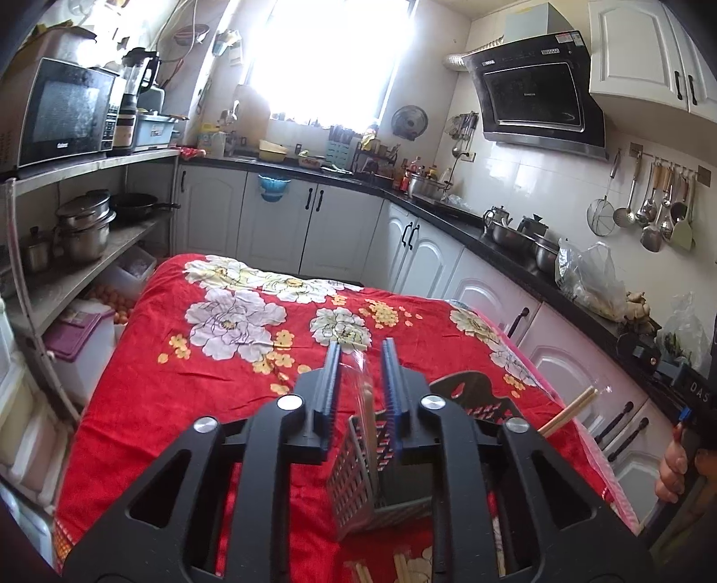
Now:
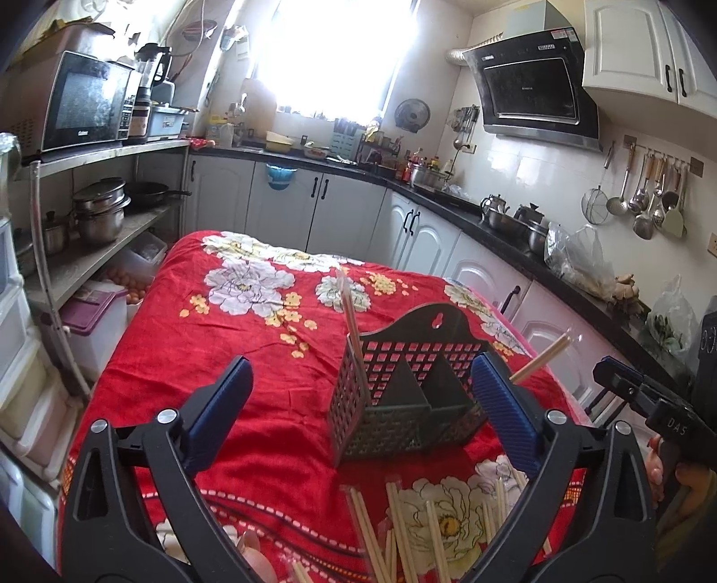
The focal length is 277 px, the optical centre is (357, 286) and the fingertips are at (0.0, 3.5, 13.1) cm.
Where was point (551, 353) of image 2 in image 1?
[578, 405]
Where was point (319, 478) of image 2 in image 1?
[321, 555]
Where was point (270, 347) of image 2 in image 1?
[259, 402]
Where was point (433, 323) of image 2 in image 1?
[453, 393]
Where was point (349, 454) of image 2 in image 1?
[354, 531]
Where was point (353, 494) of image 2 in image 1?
[359, 569]
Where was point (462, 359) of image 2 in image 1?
[480, 418]
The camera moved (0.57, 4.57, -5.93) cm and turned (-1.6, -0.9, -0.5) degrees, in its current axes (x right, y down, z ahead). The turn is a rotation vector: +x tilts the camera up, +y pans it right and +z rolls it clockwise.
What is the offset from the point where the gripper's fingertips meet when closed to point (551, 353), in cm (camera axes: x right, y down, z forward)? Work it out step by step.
In image 1: (578, 405)
Lens distortion: too large to triangulate
Estimated depth ≈ 21.7 cm
Right of the camera ≈ 19.0 cm
Down from the camera ≈ 6.6 cm
Offset = (right, down, depth) - fingertips = (19.0, 6.6, 21.7) - (0.0, 3.5, 13.1) = (19.0, 3.1, 8.6) cm
Between the fingers? no
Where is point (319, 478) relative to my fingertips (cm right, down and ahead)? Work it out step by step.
In image 1: (321, 555)
Lens distortion: too large to triangulate
Estimated depth ≈ 21.9 cm
Right of the camera ≈ -3.7 cm
Down from the camera ≈ 18.6 cm
Offset = (right, down, depth) - fingertips = (-3.7, 18.6, 21.9) - (0.0, 3.5, 13.1) = (-3.7, 15.1, 8.8) cm
Between the fingers? no
